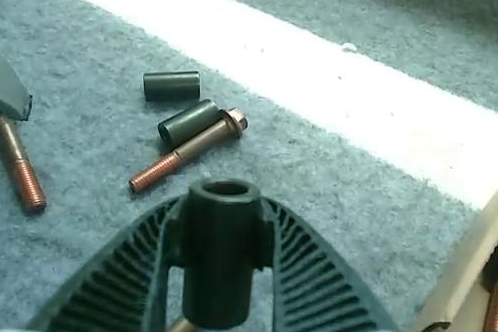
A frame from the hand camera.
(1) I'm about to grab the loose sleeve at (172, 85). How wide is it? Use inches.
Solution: 0.7 in
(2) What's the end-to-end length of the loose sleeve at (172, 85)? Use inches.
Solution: 1.4 in
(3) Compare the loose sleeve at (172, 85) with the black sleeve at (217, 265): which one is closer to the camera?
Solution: the black sleeve
